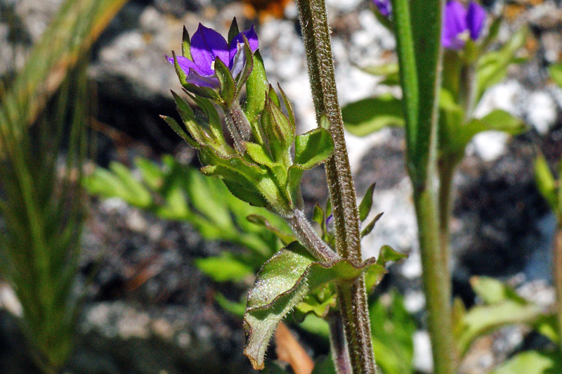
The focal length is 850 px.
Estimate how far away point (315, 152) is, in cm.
14.0
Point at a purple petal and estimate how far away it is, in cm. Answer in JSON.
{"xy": [194, 72], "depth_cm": 13.8}
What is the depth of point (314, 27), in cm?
13.7
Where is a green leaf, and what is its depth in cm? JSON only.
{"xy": [287, 292], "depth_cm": 14.0}
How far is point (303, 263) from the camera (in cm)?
14.7
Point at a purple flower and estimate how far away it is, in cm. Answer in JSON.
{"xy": [212, 51], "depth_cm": 14.1}
